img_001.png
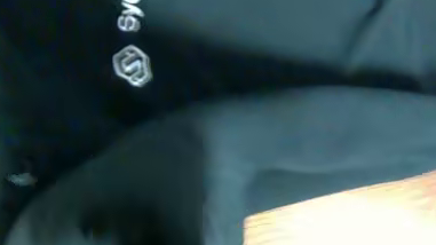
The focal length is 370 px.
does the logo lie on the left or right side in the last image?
left
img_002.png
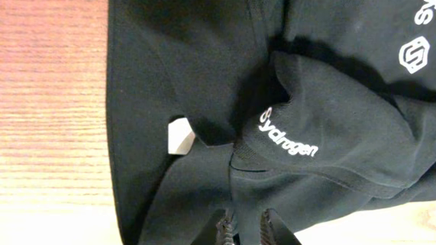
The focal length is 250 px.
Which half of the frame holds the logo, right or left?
right
